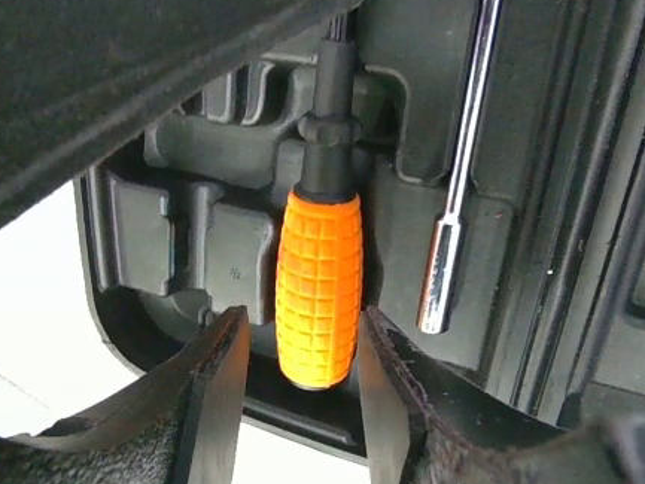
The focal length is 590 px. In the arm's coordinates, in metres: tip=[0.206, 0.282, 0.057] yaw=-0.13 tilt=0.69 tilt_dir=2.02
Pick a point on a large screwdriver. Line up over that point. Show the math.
Large screwdriver: at (321, 240)
Where the gripper would land: (331, 292)
Gap right in the picture ≈ -0.003 m
Gap up in the picture ≈ 0.016 m
Picture right, in the arm's axes = (cos(yaw), sin(yaw)) = (cos(-0.13), sin(-0.13)) = (0.992, -0.130)
Picture up, in the arm's axes = (-sin(yaw), cos(yaw)) = (0.130, 0.992)
Move = gap right × picture right + gap up × picture up = -0.003 × (0.992, -0.130) + 0.016 × (0.130, 0.992) = (-0.001, 0.016) m
New position = tip + move = (0.206, 0.282) + (-0.001, 0.016) = (0.205, 0.298) m
Distance to move = √((-0.001)² + 0.016²) = 0.016 m
Lined up already (within 0.02 m)? 0.016 < 0.02, so yes
